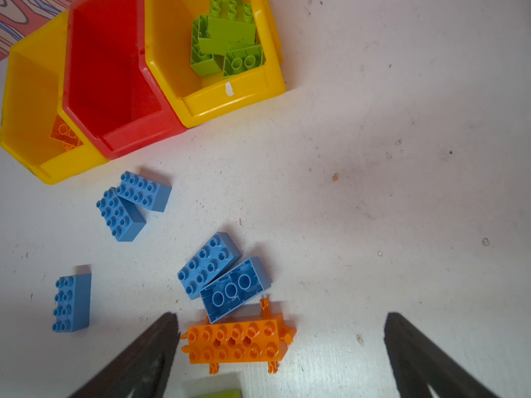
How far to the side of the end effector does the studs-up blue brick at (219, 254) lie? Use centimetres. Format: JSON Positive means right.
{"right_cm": -6.4}
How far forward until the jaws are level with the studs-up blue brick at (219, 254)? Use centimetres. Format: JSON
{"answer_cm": 11.5}
